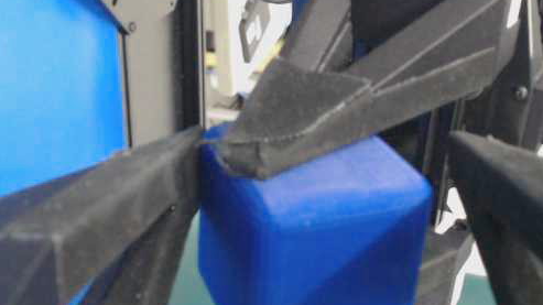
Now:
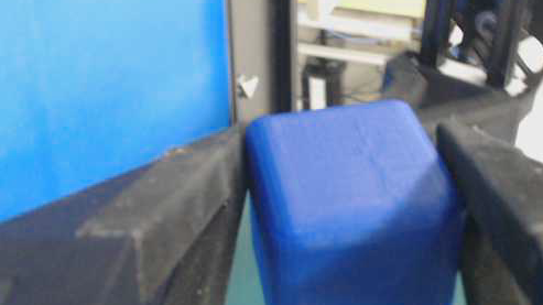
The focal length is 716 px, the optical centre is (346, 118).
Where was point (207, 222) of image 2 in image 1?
on the gripper
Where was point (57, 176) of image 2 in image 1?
out of view
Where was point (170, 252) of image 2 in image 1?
on the gripper
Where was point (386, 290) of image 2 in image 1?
moved
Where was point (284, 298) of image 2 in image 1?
moved
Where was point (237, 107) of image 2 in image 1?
hidden
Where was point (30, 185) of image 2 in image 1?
out of view
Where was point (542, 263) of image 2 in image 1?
on the gripper
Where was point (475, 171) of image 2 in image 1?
on the gripper
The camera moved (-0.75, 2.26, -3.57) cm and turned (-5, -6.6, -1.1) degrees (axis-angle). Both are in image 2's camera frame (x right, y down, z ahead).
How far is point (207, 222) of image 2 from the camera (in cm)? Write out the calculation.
Match in image 1: it moves with the camera, so can't triangulate
Depth by eye ≈ 12.8 cm
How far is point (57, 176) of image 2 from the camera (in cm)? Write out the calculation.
Match in image 1: out of view, so can't triangulate
Depth by eye ≈ 51.7 cm
